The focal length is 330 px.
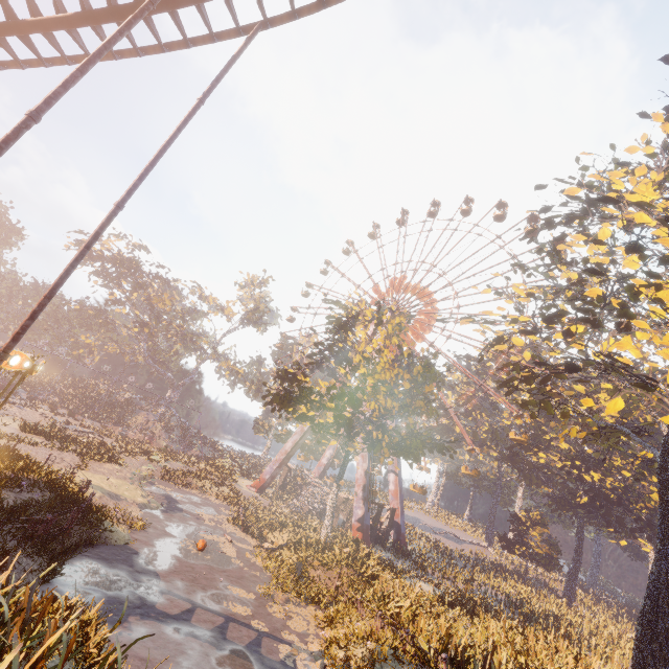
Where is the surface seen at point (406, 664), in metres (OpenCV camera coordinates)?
(2.15, 9.91, 10.05)

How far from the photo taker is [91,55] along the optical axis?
667cm

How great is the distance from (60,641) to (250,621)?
9548 millimetres

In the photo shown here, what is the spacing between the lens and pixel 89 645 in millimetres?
6125

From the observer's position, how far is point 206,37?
11055mm

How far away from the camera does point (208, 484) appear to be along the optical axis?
105 feet

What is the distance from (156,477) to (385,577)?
791 inches

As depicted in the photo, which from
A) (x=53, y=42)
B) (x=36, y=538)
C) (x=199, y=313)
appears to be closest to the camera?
(x=36, y=538)

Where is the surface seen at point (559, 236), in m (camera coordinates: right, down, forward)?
(17.14, -7.44, 25.45)

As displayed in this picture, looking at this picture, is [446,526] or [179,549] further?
[446,526]

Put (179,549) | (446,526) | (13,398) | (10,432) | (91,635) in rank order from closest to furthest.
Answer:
(91,635) → (179,549) → (10,432) → (13,398) → (446,526)

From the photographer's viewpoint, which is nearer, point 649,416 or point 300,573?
point 300,573

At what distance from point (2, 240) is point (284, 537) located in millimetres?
85298

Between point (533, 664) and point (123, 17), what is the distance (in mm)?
25251

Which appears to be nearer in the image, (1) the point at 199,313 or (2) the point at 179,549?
(2) the point at 179,549

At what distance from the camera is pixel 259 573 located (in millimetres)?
16859

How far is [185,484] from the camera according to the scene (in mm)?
29172

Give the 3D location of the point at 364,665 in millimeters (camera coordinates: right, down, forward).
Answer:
(934, 10370, 10484)

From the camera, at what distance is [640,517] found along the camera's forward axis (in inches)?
1289

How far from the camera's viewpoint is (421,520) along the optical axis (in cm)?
6122

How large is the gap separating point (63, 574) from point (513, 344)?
78.1 feet

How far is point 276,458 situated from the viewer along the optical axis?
4022 cm

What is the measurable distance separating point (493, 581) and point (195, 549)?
32.6m
